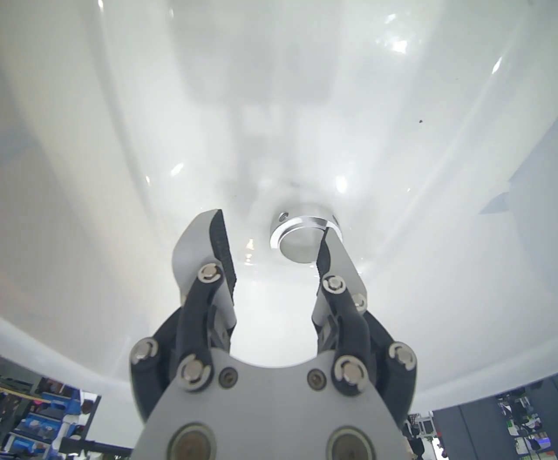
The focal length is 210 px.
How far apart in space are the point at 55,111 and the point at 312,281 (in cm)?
21.0

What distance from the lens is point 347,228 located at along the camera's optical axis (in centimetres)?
14.8

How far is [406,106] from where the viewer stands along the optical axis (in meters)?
0.095

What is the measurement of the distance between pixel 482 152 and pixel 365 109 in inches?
2.82

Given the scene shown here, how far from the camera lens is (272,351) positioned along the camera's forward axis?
1.109 ft

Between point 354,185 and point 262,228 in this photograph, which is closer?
point 354,185

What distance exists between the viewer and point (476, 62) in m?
0.079

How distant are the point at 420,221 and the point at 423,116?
2.79 inches

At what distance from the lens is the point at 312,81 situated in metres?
0.091

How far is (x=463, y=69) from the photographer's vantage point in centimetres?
8.2

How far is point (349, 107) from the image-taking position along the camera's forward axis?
97 millimetres

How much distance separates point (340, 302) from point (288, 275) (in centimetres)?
11.1

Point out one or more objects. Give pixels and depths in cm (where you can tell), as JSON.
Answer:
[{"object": "glossy white tray", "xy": [131, 174], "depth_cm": 12.5}, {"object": "silver collar ring", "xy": [305, 231]}]

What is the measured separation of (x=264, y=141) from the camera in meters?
0.110

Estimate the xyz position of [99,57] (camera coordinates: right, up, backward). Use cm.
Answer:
(-7.8, 7.9, -8.5)

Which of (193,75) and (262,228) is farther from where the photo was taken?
(262,228)

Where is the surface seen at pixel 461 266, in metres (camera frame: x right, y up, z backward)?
(0.160, -0.028, -0.168)

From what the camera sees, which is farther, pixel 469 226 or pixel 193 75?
pixel 469 226
